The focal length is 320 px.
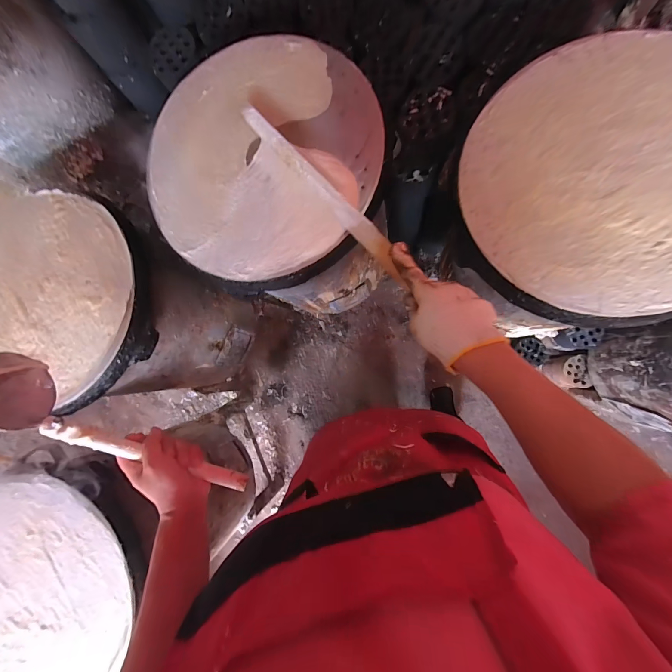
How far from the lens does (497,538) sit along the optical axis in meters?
0.201

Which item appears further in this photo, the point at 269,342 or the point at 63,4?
the point at 269,342

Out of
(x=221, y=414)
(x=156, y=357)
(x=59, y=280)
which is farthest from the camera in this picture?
(x=221, y=414)

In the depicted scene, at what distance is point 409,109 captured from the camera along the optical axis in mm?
588

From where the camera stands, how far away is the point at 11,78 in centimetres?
56.7

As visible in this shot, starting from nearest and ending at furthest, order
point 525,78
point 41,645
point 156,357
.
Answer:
point 525,78 < point 156,357 < point 41,645

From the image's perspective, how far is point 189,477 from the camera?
40.1 centimetres

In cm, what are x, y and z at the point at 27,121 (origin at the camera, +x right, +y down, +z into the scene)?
(-59.4, -41.3, 62.1)

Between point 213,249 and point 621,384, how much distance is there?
3.454ft

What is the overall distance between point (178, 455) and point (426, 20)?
2.735ft

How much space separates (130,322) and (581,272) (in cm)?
67.5

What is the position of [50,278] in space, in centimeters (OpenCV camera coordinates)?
(-48.5, -9.8, 54.7)

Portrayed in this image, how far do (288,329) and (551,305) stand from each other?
1.001 m

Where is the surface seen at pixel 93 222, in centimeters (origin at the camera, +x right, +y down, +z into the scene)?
(-42.1, -19.7, 55.8)

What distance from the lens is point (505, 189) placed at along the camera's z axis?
1.542ft

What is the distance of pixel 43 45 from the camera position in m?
0.591

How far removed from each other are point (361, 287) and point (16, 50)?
76.2cm

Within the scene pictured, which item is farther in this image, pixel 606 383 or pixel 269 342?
pixel 269 342

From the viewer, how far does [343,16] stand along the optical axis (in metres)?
0.616

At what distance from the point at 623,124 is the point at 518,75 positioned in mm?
165

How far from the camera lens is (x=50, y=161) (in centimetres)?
69.8

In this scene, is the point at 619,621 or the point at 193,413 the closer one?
the point at 619,621

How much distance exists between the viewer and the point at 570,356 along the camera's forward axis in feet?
3.444
